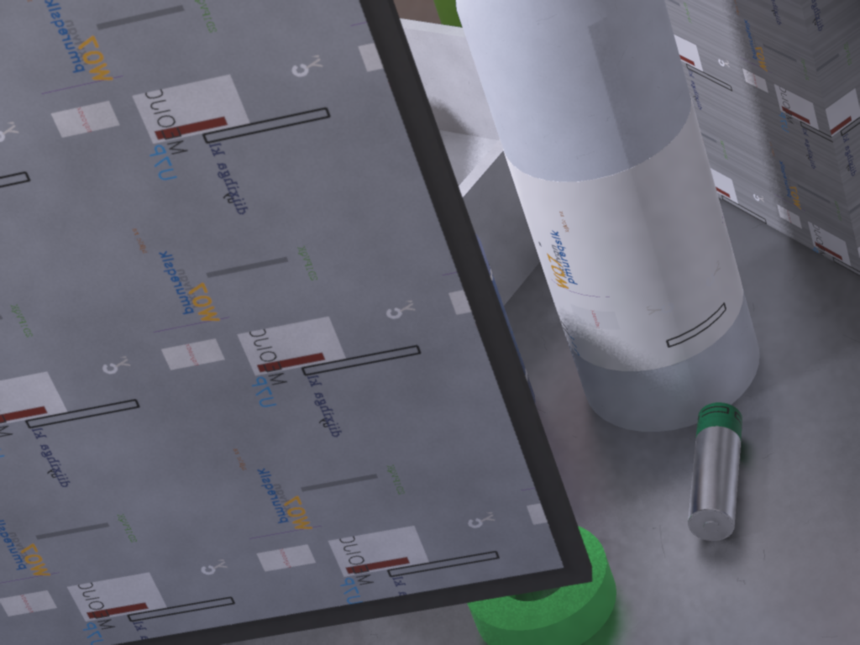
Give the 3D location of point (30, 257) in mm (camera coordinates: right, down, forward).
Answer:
(-142, -23, 913)

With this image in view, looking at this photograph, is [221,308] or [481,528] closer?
[221,308]

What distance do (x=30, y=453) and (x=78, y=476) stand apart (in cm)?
2.1

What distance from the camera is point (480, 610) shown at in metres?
1.14

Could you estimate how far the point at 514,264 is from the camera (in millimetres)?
1332

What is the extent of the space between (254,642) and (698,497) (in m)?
0.22

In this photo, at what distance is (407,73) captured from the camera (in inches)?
33.69

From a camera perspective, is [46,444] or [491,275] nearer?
[46,444]

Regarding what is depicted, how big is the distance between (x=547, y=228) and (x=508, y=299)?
0.569 ft

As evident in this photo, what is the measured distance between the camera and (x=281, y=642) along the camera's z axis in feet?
3.91

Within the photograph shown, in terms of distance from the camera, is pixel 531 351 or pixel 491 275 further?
pixel 531 351

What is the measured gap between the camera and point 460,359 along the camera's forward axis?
93.6 centimetres

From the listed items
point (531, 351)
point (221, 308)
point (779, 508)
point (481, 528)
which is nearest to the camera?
point (221, 308)

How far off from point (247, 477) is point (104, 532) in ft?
0.22

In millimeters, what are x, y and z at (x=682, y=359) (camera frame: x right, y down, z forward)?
(118, 17, 1197)

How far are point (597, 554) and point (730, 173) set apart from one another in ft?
0.86

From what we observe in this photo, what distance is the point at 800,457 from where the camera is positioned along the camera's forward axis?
1.19 metres

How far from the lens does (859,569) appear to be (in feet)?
3.69

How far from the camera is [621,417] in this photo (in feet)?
4.04

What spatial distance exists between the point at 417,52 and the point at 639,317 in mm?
306

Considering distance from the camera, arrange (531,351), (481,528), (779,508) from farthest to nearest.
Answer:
(531,351) > (779,508) > (481,528)

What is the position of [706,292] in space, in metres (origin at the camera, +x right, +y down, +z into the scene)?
(0.128, -0.014, 1.185)

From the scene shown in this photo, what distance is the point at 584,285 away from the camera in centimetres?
117.6
